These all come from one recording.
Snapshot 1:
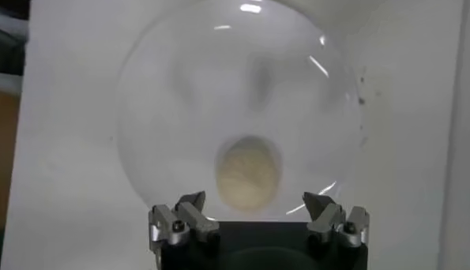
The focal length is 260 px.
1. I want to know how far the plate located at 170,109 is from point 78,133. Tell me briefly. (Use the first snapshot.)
Somewhere around 11.7 cm.
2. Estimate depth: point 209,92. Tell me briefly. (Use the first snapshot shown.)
33.7 cm from the camera.
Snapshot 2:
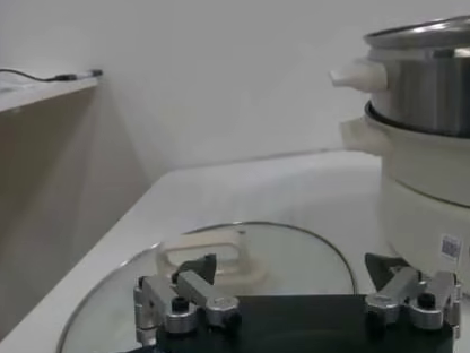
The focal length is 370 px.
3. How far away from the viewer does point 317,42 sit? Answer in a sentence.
Its depth is about 64.5 cm.
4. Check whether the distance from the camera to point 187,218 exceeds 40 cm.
Yes
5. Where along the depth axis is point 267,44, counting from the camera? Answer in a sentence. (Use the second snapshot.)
It's roughly 66.3 cm from the lens.
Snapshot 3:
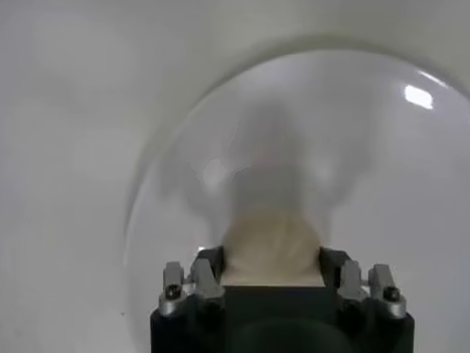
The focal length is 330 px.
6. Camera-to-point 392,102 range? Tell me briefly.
Looks like 23.8 cm.
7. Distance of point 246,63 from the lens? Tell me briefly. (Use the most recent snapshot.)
25.4 cm, roughly.
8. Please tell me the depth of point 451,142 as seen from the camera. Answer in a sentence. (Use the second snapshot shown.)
The camera is 25.1 cm from point 451,142.
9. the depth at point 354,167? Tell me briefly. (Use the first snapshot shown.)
Estimated at 35.2 cm.
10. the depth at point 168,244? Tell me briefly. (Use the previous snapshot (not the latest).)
About 35.9 cm.
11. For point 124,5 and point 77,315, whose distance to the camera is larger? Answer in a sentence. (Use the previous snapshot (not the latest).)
That would be point 124,5.
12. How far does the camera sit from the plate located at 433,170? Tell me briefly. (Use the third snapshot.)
Approximately 25.1 cm.
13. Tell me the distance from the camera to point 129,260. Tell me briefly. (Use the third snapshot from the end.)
Maybe 33.4 cm.
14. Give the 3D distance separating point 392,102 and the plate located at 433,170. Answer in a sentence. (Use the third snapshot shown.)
They're about 6.6 cm apart.
